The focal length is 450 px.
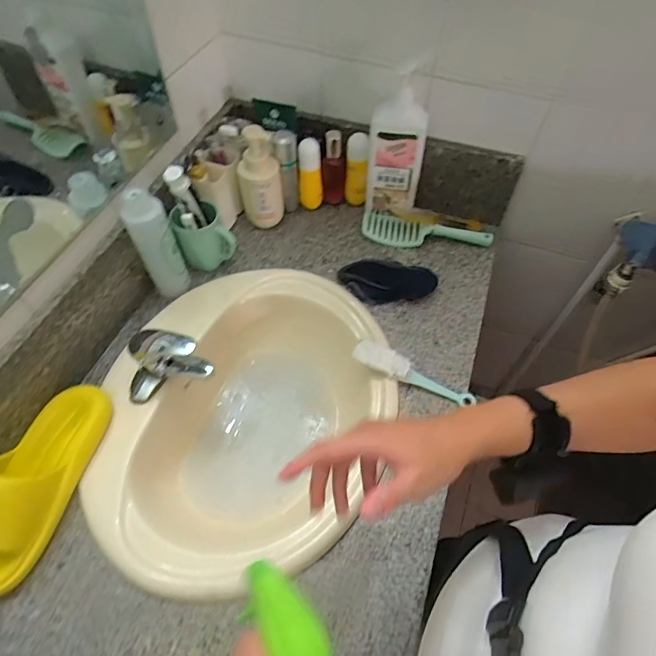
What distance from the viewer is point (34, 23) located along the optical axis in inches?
33.73

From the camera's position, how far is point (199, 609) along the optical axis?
0.549m

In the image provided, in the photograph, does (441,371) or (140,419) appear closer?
(140,419)

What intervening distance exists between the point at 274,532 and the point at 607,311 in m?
0.850

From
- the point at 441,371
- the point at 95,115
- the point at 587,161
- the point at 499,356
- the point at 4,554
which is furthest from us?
the point at 499,356

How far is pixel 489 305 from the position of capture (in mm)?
1135

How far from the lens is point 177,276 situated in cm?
77.7

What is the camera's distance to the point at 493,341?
3.977ft

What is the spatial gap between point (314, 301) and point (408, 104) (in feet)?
1.205

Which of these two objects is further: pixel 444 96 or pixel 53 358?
pixel 444 96

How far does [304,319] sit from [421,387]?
0.254 meters

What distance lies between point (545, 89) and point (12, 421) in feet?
3.069

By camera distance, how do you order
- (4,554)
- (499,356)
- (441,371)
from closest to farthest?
(4,554), (441,371), (499,356)

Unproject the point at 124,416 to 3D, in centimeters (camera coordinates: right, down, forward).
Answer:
(-30.3, 13.1, 66.9)

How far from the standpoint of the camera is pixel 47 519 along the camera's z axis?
0.573 m

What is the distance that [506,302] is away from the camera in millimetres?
1112

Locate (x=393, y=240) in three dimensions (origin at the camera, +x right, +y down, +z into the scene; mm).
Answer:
(129, -172, 884)

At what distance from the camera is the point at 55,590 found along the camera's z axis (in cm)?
56.0

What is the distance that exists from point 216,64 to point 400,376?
0.704 meters

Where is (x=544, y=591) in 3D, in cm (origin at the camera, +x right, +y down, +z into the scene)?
(17.0, 20.6, 34.8)

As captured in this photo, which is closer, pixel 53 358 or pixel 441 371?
pixel 53 358

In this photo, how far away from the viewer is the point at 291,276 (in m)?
0.831

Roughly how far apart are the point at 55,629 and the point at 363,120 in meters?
0.915
